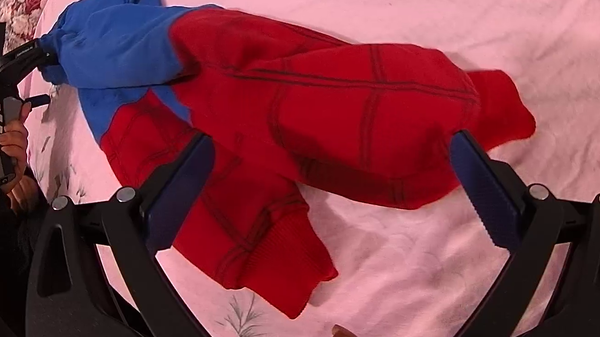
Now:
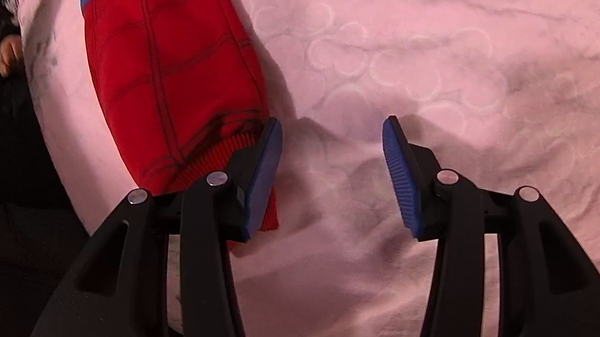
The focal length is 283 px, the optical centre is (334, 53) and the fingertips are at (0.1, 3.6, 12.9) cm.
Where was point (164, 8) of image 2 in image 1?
[185, 134]
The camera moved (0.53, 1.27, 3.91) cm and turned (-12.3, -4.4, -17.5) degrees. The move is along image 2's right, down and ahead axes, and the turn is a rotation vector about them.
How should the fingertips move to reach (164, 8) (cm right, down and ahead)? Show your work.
Match in image 1: (185, 134)
Lens distortion: large, but it mostly cancels out here
Without the rotation = (185, 134) rotated by (12.3, 4.4, 17.5) degrees = (207, 28)
Disparity in x = 207 − 164 = 43 px
Pixels from centre = 207 − 334 = -127 px
Depth = (focal length × move right − pixels from centre × move ahead) / disparity = (283 × 0.53 − (-127) × 3.91) / 43 = (149.99 − (-496.57)) / 43 = 646.56 / 43 = 15.0 cm
Right of the camera ≈ -10.4 cm
Down from the camera ≈ -2.7 cm
Offset = (right, down, depth) − fingertips = (-10.4, -2.7, 15.0) − (0.1, 3.6, 12.9) = (-10.5, -6.3, 2.1) cm
Would closing now pinch that exact spot? no
